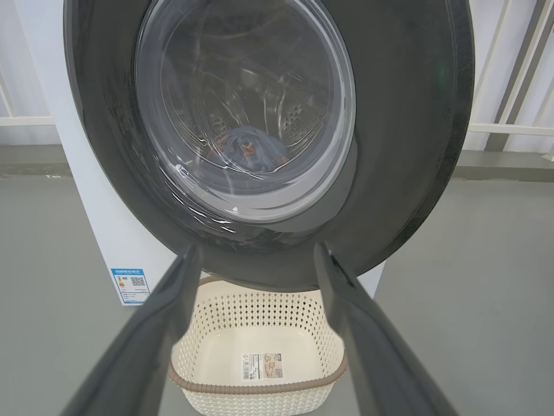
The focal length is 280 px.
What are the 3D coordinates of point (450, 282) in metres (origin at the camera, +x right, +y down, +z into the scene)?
(0.452, 0.196, 0.753)

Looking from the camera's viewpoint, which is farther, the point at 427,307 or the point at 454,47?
the point at 427,307

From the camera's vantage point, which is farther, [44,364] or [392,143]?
[44,364]

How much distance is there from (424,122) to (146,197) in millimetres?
398

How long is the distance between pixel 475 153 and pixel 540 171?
0.286m

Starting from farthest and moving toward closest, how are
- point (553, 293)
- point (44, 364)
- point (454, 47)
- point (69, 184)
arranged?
1. point (69, 184)
2. point (553, 293)
3. point (44, 364)
4. point (454, 47)

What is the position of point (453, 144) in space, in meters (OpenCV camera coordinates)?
(0.146, -0.052, 0.237)

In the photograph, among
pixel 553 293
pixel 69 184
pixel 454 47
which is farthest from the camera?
pixel 69 184

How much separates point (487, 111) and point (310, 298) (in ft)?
4.586

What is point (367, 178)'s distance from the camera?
30.3 centimetres

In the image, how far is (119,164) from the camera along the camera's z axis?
16.56 inches

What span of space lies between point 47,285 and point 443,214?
4.161 feet

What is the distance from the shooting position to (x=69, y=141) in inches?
16.56

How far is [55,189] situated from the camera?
109.5 centimetres

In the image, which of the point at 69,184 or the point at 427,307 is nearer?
the point at 427,307

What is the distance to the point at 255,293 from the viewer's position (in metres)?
0.576

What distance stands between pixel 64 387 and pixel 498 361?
822mm

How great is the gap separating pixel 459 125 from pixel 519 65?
4.962 ft

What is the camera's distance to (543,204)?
1.167 metres

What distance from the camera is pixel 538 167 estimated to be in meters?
1.372

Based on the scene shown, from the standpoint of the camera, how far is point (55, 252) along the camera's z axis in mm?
777

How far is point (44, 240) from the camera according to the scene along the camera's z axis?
2.687 feet

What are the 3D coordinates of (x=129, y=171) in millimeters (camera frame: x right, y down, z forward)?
(-230, -56, 430)
